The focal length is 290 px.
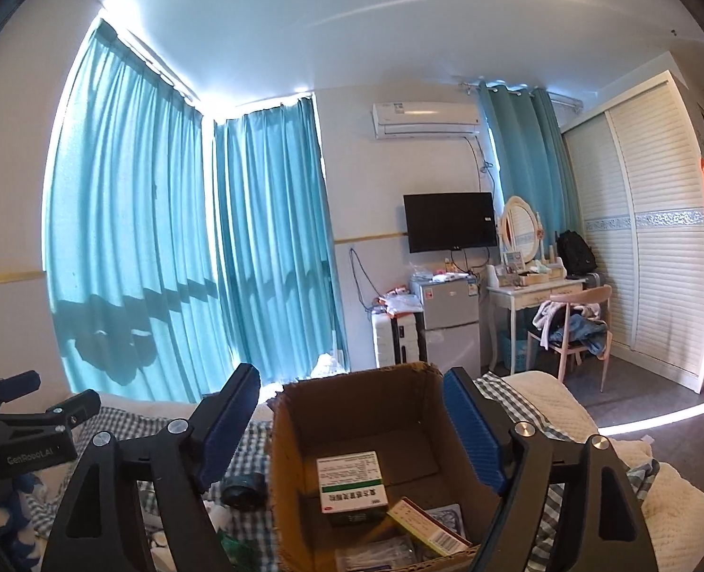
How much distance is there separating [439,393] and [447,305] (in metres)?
1.507

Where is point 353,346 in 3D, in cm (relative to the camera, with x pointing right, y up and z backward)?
(1.1, -46.2, -221.6)

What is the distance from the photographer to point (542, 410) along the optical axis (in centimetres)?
44.5

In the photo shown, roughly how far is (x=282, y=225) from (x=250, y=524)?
2.113 meters

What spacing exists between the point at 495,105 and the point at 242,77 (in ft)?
6.863

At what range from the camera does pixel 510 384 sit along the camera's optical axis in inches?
22.45

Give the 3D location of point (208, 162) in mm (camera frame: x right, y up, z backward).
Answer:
(-1175, 1018, -2050)

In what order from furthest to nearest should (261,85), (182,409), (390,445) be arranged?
(261,85)
(182,409)
(390,445)

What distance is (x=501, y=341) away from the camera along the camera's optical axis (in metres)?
2.020

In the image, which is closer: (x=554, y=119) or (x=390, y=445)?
(x=390, y=445)

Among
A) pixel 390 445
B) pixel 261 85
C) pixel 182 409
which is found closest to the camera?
pixel 390 445

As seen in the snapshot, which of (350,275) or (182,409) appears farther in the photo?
(350,275)

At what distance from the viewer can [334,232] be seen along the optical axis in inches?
84.63

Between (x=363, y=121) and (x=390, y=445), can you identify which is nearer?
(x=390, y=445)

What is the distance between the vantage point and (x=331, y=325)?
7.433ft

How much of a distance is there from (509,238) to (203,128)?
8.687 feet

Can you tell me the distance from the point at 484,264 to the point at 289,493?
219.8cm

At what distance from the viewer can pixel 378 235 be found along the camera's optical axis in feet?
7.024

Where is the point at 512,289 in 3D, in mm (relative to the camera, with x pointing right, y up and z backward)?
(1094, -21, -1782)

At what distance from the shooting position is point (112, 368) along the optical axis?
888 millimetres

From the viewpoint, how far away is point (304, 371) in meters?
2.303

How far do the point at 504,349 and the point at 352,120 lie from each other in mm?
2147

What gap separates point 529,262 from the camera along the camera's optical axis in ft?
6.578
